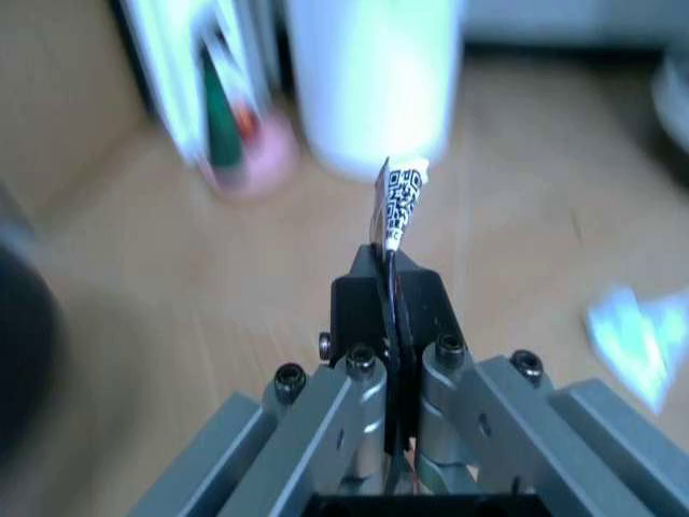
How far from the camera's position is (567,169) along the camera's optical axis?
2.057 feet

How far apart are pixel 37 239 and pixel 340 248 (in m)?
0.537

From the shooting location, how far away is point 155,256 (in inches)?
22.24

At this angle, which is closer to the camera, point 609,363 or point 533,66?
point 609,363

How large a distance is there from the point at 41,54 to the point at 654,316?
105.8 cm

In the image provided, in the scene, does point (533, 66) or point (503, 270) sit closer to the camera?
point (503, 270)

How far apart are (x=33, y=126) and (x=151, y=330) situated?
447mm

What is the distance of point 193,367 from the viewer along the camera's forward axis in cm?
45.1

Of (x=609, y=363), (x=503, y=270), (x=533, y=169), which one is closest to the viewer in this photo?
(x=609, y=363)

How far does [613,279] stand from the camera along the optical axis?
48.9cm

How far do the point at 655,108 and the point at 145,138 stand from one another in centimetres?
109.0

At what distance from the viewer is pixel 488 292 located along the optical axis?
1.611 ft

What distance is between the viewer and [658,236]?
52.8 cm

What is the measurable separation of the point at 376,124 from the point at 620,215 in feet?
1.406

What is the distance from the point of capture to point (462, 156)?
66.7 centimetres

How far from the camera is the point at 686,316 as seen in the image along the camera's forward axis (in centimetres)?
45.1

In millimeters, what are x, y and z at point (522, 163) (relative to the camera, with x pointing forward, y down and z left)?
(645, -135, -338)

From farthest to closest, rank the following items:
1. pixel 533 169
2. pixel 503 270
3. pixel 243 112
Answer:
pixel 243 112 > pixel 533 169 > pixel 503 270

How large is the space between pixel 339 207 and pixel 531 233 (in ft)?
1.023

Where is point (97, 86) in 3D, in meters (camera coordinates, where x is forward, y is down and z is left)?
(0.760, -0.286, 0.541)

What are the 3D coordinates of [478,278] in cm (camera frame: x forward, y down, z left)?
(50.5, 2.1, -19.9)

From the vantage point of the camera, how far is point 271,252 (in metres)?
0.556

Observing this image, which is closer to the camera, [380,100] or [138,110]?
[380,100]
